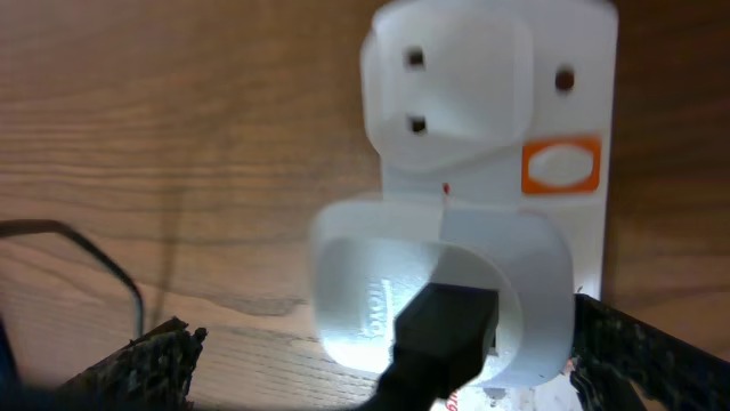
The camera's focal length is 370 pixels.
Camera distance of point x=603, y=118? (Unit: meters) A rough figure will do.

0.10 meters

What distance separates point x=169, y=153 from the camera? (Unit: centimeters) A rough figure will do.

19 centimeters

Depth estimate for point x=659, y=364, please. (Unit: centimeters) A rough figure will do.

6 centimeters

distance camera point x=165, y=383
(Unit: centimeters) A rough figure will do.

9 centimeters

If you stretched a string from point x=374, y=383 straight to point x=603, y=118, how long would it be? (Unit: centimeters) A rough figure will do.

14 centimeters

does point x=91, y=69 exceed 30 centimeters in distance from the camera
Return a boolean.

false

